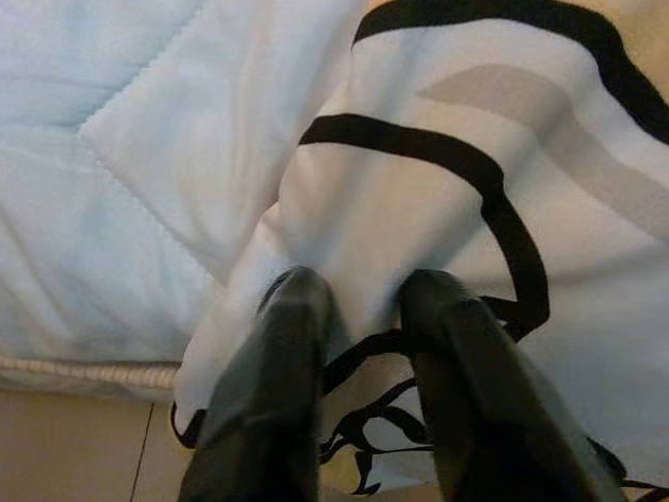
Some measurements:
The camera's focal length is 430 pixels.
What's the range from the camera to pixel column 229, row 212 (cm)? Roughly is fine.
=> 12 cm
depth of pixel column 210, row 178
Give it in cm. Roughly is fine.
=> 12 cm
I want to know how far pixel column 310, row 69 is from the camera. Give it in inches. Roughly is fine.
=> 4 in
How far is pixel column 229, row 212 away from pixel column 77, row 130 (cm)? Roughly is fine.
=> 5 cm
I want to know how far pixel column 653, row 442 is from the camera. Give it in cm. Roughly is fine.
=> 11 cm
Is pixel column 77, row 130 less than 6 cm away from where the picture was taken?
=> no
